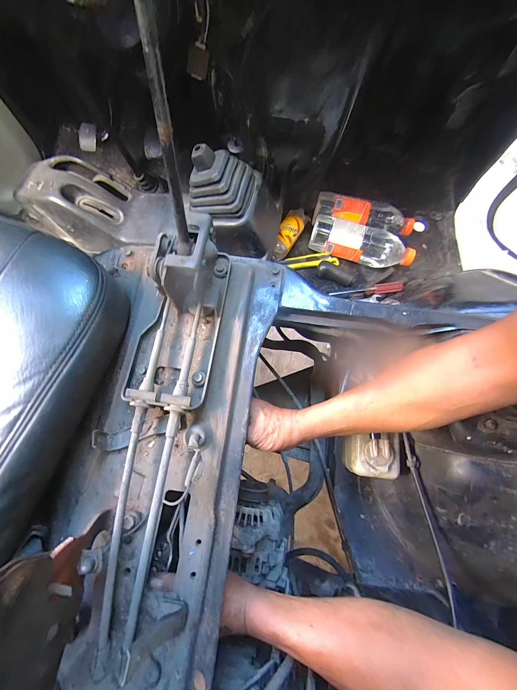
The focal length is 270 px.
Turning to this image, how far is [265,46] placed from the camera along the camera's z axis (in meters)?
0.497

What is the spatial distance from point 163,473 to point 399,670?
0.279 m

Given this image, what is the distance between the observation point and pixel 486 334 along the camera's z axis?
0.295 m

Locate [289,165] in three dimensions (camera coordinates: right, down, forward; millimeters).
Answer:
(72, -421, 642)

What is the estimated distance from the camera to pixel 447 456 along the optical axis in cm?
40.1

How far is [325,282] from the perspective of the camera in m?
0.670

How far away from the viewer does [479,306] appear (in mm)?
448

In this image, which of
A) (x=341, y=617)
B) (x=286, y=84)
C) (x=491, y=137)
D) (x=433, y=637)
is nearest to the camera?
(x=433, y=637)

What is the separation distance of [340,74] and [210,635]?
2.966 ft

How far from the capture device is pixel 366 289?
629 millimetres

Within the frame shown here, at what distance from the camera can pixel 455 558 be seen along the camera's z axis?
16.53 inches

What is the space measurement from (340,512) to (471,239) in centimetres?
84.4

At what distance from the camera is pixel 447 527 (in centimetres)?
40.3

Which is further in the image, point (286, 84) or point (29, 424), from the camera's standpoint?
point (286, 84)

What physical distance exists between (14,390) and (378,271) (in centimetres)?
71.3

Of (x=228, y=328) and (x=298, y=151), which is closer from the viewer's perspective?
(x=228, y=328)

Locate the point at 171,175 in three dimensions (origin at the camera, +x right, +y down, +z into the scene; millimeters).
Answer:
(-85, -164, 265)

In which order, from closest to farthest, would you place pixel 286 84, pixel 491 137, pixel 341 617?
pixel 341 617 → pixel 286 84 → pixel 491 137

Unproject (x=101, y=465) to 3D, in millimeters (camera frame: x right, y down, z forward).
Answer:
(-190, 146, 331)

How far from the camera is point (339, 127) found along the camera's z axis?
0.677m

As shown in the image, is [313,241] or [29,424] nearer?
[29,424]

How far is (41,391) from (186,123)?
0.652 meters

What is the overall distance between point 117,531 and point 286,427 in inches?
8.53
